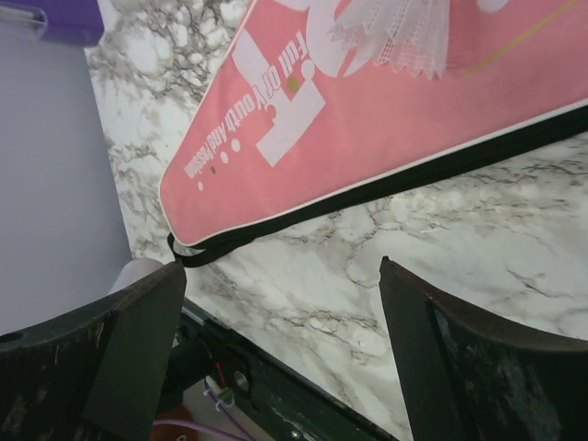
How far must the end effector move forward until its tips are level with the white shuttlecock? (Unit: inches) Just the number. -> 5.3
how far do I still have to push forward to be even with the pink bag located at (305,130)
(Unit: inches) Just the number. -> 5.8
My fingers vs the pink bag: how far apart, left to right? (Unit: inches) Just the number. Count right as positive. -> 0.6
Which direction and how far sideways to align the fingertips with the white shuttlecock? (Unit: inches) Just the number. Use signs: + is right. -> 2.4
